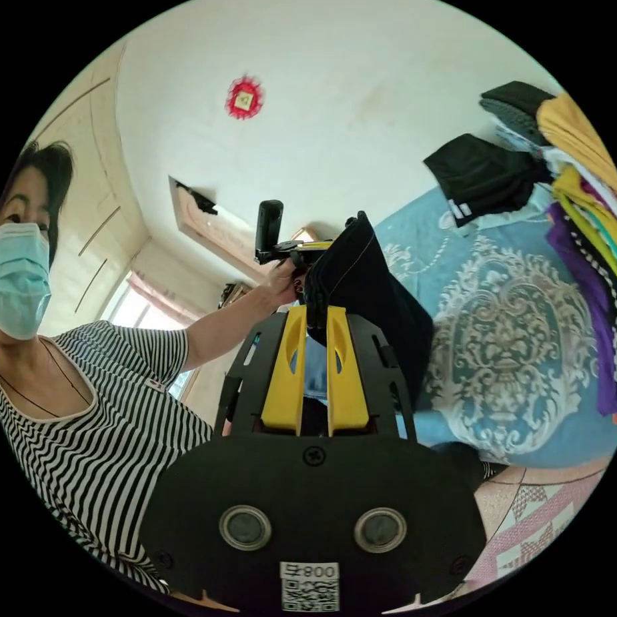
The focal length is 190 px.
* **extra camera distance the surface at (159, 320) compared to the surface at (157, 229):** 0.5 m.
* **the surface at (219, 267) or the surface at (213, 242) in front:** The surface at (213, 242).
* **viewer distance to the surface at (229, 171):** 1.1 m.
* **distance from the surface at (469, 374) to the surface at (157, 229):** 4.1 m.
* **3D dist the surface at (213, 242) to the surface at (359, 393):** 2.9 m.
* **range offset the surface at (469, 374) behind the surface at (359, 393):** 0.2 m.
